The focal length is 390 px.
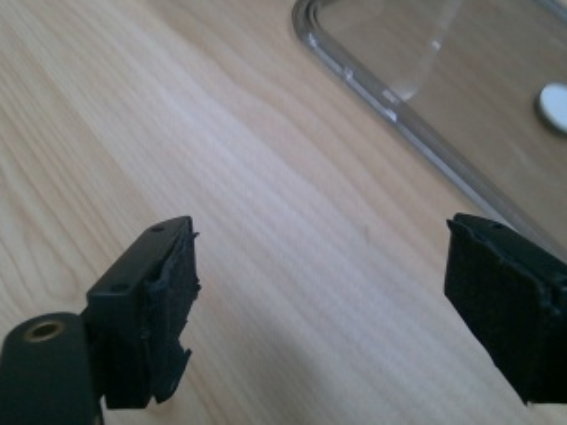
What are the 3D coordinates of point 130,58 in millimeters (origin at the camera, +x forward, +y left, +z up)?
(184, 72, 73)

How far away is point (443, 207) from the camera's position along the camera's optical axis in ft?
0.60

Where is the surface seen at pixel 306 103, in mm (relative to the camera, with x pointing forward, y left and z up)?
(195, -12, 54)

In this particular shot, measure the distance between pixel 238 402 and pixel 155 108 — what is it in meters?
0.13

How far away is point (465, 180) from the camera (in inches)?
7.63

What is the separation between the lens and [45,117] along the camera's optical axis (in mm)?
162

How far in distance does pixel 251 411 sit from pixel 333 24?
201mm

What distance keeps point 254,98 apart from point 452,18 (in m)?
0.16

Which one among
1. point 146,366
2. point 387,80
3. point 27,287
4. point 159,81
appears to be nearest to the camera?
point 146,366

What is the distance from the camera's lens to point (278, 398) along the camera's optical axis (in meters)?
0.13

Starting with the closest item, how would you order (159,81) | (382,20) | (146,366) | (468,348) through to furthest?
(146,366), (468,348), (159,81), (382,20)

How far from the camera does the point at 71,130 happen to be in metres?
0.16

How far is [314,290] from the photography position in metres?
0.15

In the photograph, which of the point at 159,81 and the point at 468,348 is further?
the point at 159,81

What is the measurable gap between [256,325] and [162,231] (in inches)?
2.72

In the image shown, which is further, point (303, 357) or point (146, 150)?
point (146, 150)

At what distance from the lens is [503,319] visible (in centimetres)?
7.5

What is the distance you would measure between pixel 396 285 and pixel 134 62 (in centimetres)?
15.7

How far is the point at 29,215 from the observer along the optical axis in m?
0.14

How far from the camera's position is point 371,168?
7.31 inches

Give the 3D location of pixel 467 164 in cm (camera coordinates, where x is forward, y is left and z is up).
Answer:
(19.8, -9.4, 2.4)

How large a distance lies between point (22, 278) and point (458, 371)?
6.42 inches
